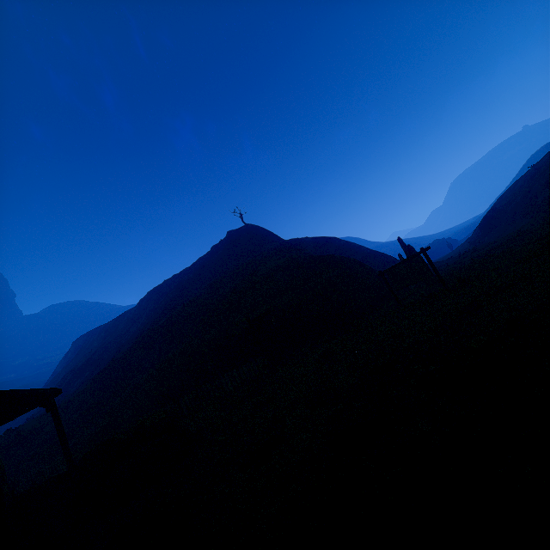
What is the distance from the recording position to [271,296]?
21.0m

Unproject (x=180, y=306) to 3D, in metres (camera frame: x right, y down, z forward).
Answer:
(-11.89, 3.93, 34.44)

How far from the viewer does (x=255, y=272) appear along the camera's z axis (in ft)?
90.1

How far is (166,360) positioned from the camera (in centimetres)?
1975

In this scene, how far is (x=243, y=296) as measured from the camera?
22.6 m

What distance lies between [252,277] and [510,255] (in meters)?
18.4

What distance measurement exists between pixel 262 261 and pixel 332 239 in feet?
49.5

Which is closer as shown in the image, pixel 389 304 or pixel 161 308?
pixel 389 304

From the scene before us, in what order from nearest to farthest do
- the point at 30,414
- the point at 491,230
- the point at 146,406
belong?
1. the point at 146,406
2. the point at 491,230
3. the point at 30,414

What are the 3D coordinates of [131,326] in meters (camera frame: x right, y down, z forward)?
(-26.08, 9.32, 50.12)

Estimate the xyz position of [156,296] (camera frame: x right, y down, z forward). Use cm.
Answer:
(-2213, 410, 5150)

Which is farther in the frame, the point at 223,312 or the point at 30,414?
the point at 30,414

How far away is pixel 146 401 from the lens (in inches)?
673

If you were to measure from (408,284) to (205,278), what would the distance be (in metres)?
32.4

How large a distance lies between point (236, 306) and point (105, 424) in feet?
38.6

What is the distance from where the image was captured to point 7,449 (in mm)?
20156

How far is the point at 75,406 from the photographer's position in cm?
2417

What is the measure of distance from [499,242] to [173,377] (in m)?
28.6

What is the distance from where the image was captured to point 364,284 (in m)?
20.0

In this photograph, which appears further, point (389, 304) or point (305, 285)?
point (305, 285)

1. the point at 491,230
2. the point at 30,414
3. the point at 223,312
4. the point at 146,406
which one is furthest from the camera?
the point at 30,414

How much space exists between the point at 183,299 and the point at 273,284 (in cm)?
2055

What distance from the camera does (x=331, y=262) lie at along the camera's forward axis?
22.6 metres
